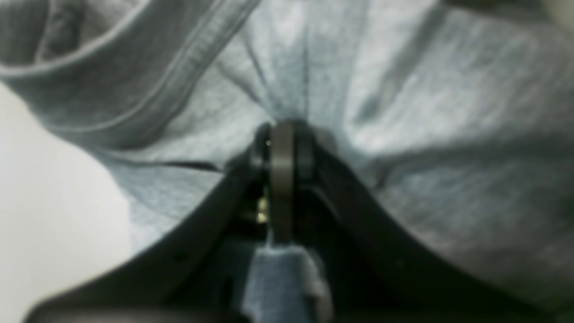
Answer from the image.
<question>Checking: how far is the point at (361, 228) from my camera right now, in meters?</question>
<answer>0.066</answer>
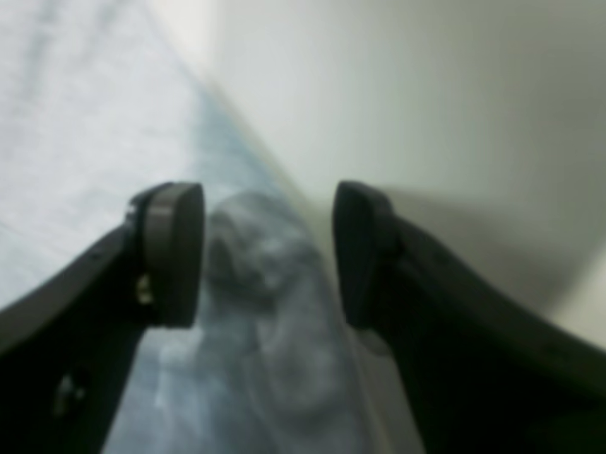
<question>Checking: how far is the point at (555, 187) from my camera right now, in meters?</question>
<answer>0.097</answer>
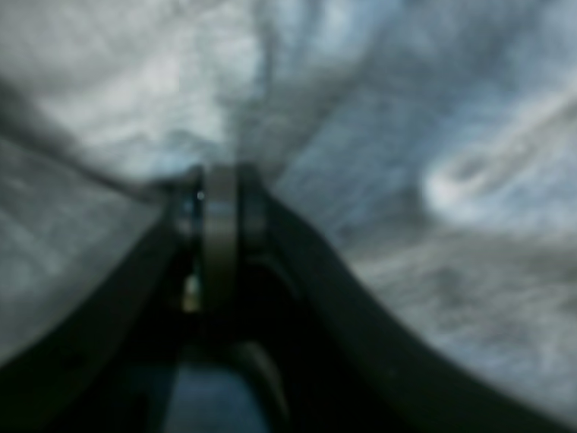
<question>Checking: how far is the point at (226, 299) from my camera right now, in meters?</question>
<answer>0.095</answer>
